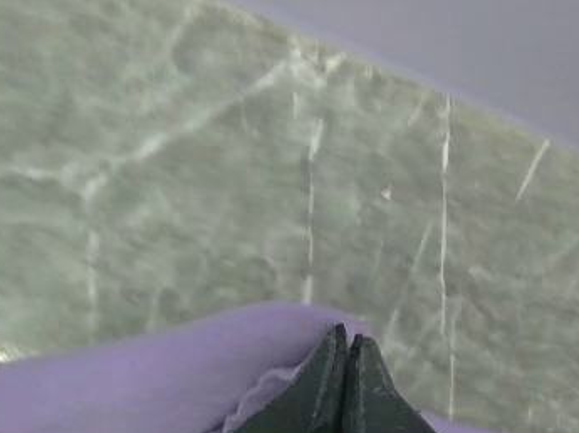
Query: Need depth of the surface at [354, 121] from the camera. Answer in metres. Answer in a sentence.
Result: That's 0.465 m.
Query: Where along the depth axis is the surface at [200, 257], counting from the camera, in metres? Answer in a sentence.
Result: Its depth is about 0.408 m.
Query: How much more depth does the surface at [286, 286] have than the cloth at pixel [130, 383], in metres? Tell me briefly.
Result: Roughly 0.068 m farther from the camera.
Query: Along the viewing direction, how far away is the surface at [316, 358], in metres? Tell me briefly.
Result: Somewhere near 0.125 m.
